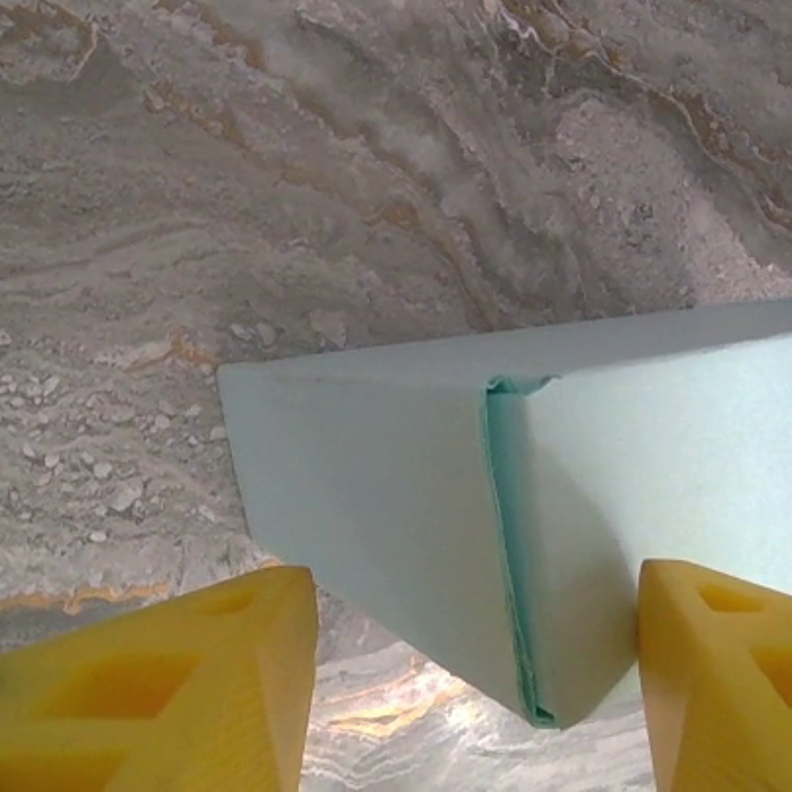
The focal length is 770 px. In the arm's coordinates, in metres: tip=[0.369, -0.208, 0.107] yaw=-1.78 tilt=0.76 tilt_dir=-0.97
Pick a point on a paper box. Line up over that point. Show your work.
Paper box: pixel (478, 488)
Where the gripper would land: (470, 611)
Offset right in the picture ≈ -0.001 m
Offset up in the picture ≈ 0.016 m
Picture right, in the arm's axes = (cos(yaw), sin(yaw)) = (cos(-1.78), sin(-1.78)) = (-0.208, -0.978)
Picture up, in the arm's axes = (-sin(yaw), cos(yaw)) = (0.978, -0.208)
Move = offset right × picture right + offset up × picture up = -0.001 × (-0.208, -0.978) + 0.016 × (0.978, -0.208) = (0.016, -0.002) m
Goal = tip + move = (0.369, -0.208) + (0.016, -0.002) = (0.385, -0.210) m
Distance to move = √(0.016² + (-0.002)²) = 0.016 m
Already lined up (within 0.02 m)? 0.016 < 0.02, so yes
